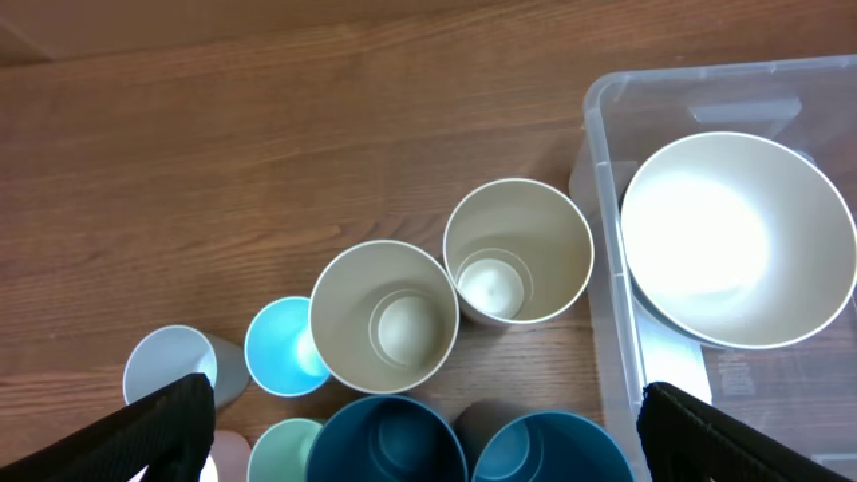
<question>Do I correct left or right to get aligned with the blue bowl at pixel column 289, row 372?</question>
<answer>Left</answer>
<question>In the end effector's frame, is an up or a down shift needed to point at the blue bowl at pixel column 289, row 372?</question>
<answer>Down</answer>
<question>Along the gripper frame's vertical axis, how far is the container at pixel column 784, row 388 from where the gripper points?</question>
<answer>21.5 cm down</answer>
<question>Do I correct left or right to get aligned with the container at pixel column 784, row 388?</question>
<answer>Right</answer>
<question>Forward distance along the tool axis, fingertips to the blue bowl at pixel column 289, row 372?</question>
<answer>21.0 cm</answer>
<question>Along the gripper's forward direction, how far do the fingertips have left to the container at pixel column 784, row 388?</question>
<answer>21.8 cm</answer>
